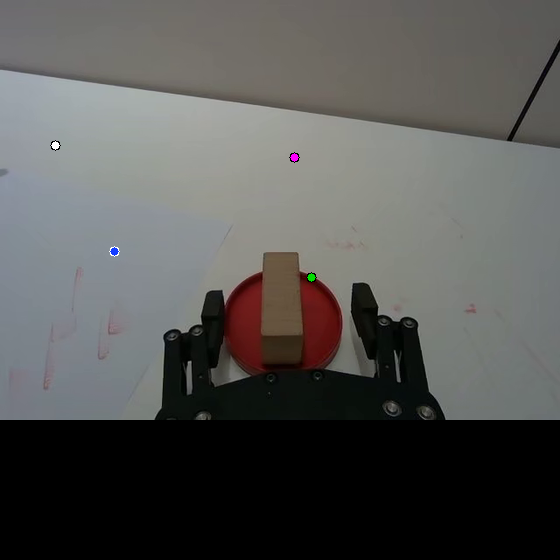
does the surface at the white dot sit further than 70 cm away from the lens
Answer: Nope.
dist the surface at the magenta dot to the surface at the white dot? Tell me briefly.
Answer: roughly 22.3 cm
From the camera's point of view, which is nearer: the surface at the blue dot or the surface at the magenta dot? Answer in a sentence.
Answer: The surface at the blue dot is closest.
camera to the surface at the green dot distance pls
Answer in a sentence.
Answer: It's about 20.1 cm away.
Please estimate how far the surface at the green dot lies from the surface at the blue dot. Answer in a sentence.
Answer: That's roughly 13.0 cm.
